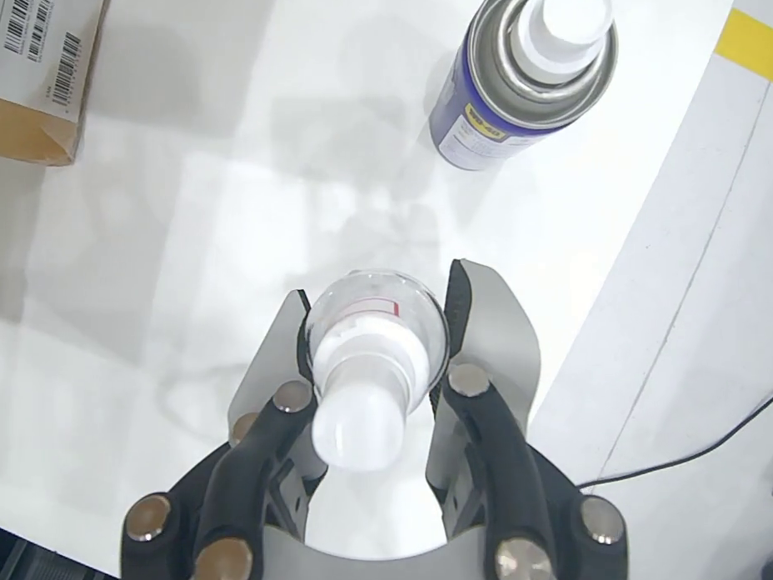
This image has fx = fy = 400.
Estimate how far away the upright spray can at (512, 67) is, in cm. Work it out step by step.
Actual size ≈ 4.4 cm
Edge pixels: (461, 45), (596, 103)
Size in pixels = √((596 − 461)² + (103 − 45)²) = 147 px
Distance from the camera = focal length × actual size ÷ size in pixels = 400 × 4.4 ÷ 147 = 12.0 cm
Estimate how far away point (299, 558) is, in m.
0.064
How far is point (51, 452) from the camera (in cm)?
23.3
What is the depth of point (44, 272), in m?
0.216
